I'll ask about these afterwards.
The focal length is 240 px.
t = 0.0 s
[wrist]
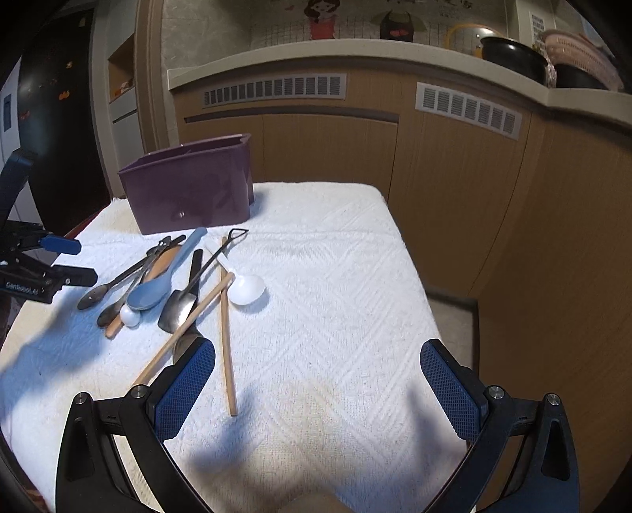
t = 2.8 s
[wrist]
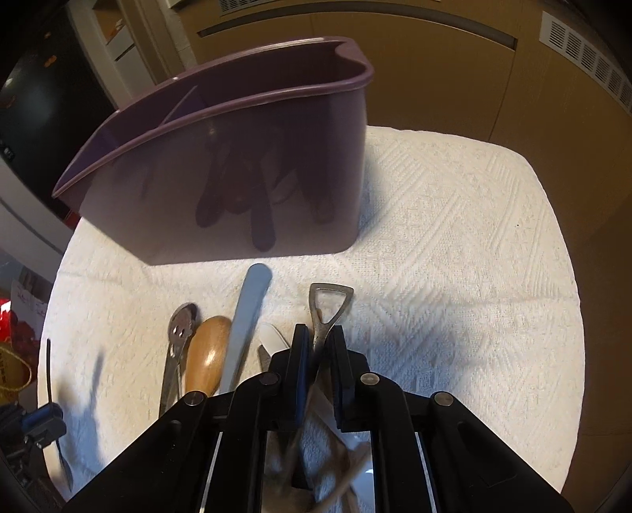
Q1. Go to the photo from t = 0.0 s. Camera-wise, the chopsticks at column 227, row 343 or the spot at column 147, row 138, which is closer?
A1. The chopsticks at column 227, row 343

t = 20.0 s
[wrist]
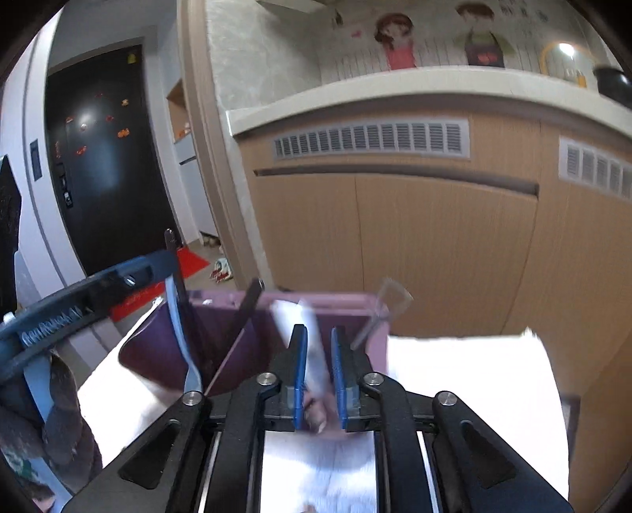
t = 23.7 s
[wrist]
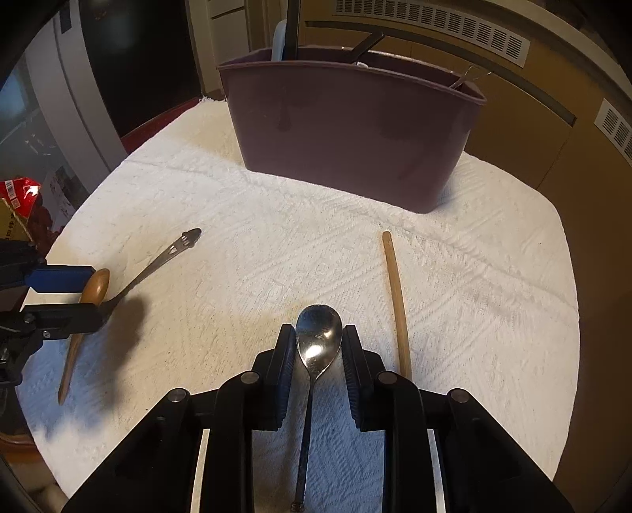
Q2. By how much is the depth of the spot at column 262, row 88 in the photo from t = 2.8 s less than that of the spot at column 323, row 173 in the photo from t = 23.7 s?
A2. 8.5 centimeters

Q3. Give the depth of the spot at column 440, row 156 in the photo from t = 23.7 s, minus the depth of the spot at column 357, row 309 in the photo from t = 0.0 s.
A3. -7.0 centimeters

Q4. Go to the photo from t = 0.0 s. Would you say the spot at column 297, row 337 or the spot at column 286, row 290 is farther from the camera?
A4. The spot at column 286, row 290

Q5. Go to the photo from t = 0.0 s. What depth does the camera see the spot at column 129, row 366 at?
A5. 14.6 centimeters

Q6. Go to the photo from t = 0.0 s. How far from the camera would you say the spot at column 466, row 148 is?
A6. 50.2 centimeters

